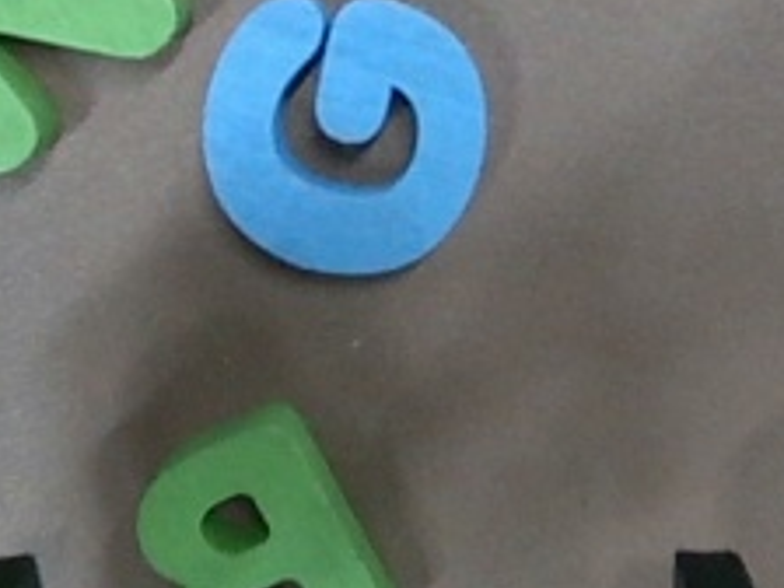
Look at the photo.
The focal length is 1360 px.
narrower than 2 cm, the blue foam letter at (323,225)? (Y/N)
N
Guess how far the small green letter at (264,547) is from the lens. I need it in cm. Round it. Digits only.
15
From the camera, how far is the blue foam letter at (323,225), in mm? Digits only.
150
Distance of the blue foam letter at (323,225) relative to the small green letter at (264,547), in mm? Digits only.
38
